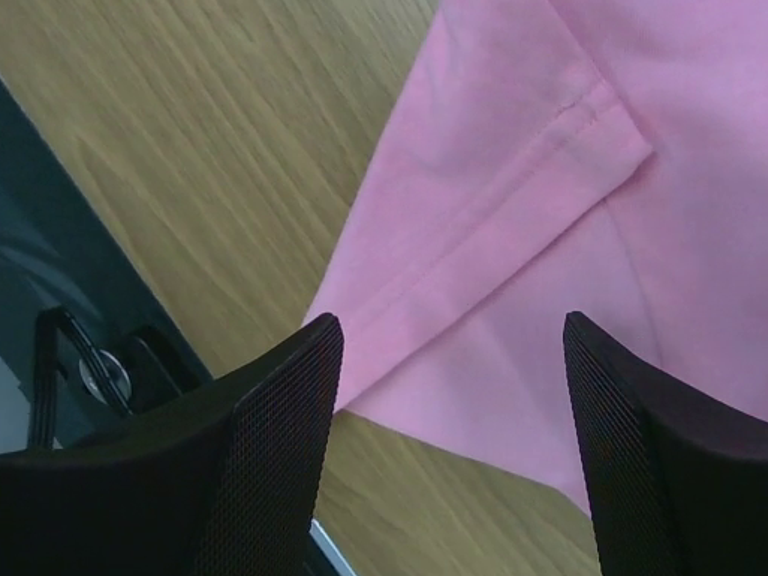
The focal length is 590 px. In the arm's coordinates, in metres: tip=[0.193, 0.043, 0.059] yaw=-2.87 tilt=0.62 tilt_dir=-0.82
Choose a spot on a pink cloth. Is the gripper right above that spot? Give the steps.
Pink cloth: pixel (666, 126)
Going straight down, the gripper lands at: (497, 269)
Error right in the image: about 0.047 m
Error up in the image: about 0.047 m
Image right, in the arm's axes = (cos(yaw), sin(yaw)) = (cos(-2.87), sin(-2.87)) = (-0.963, -0.268)
Image up, in the arm's axes = (-sin(yaw), cos(yaw)) = (0.268, -0.963)
Move = error right * image right + error up * image up = 0.047 * (-0.963, -0.268) + 0.047 * (0.268, -0.963) = (-0.033, -0.058) m
New position = tip + move = (0.193, 0.043) + (-0.033, -0.058) = (0.160, -0.015) m
Distance to move = sqrt((-0.033)^2 + (-0.058)^2) = 0.067 m
Lined up (within 0.02 m)? 0.067 >= 0.02, so no
